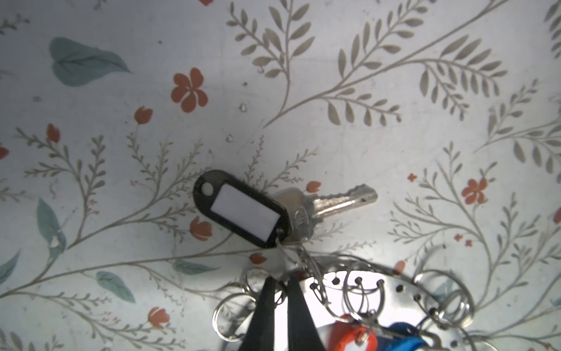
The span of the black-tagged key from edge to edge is 2.2 cm.
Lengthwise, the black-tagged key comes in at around 5.0 cm.
